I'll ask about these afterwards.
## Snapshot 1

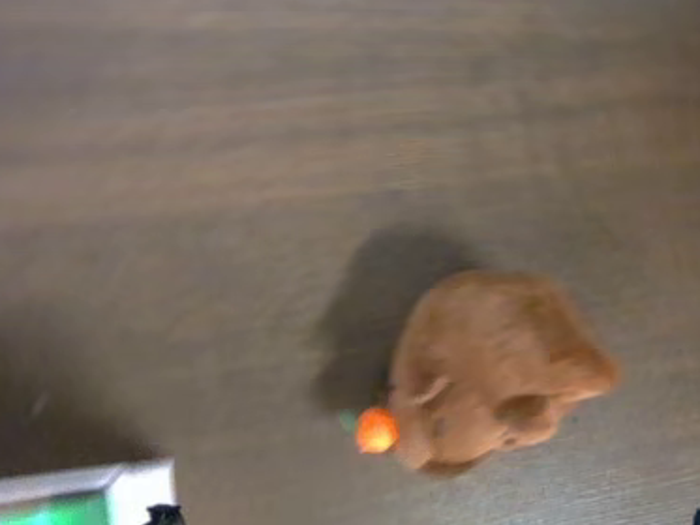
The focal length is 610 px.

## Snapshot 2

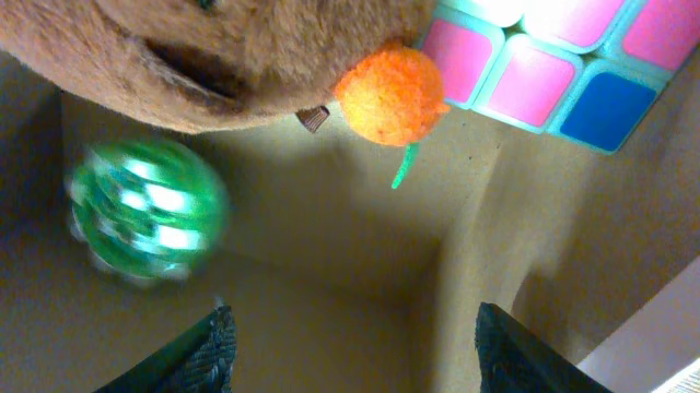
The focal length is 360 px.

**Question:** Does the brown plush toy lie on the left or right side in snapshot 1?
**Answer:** Right.

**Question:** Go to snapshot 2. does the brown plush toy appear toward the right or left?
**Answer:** Left.

